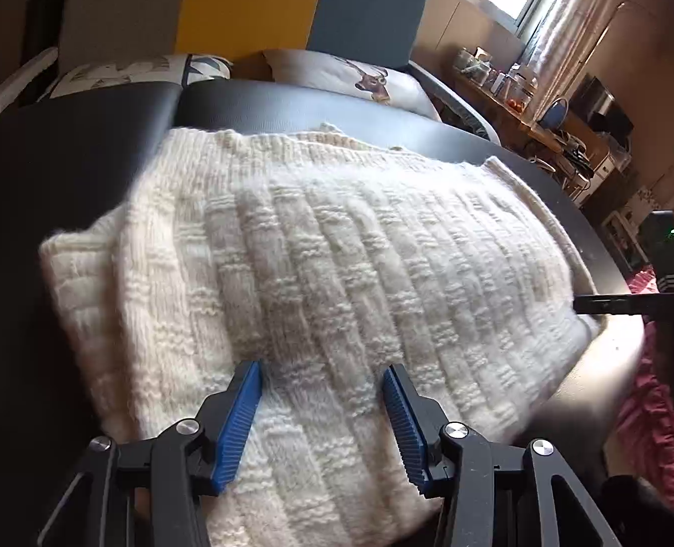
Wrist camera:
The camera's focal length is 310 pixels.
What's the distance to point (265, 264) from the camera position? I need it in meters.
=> 0.125 meters
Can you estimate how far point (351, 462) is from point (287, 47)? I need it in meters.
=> 0.957 meters
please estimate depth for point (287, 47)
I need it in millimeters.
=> 705 millimeters
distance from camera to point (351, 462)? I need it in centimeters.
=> 10.3 centimeters
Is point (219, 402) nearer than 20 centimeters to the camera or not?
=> Yes
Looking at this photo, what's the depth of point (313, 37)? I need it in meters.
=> 0.706 meters
